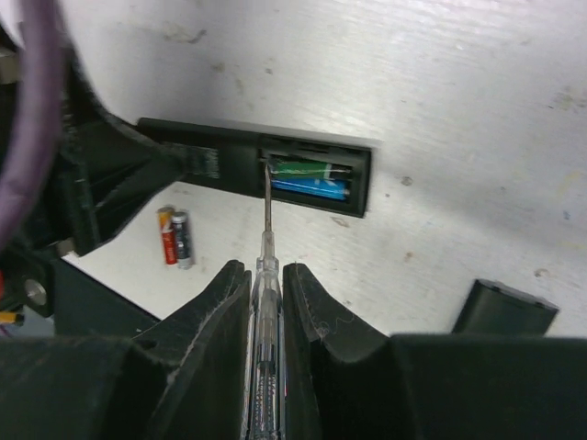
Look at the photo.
<question>What is the distance between the camera and the surface at <113, 58>?</question>
<answer>0.257 m</answer>
<question>What is the distance between the camera and the surface at <368, 167>?</question>
<answer>0.209 m</answer>
<question>What is the distance between the camera and the surface at <239, 242>?</question>
<answer>0.271 m</answer>
<question>What is the distance between the camera and the surface at <28, 315>?</question>
<answer>0.435 m</answer>
<question>What is the distance between the camera and the surface at <396, 45>?</question>
<answer>0.188 m</answer>
<question>What is the distance between the camera and the surface at <233, 33>?</question>
<answer>0.218 m</answer>
<question>Please report the distance between the lens and the surface at <291, 255>.</question>
<answer>0.257 m</answer>
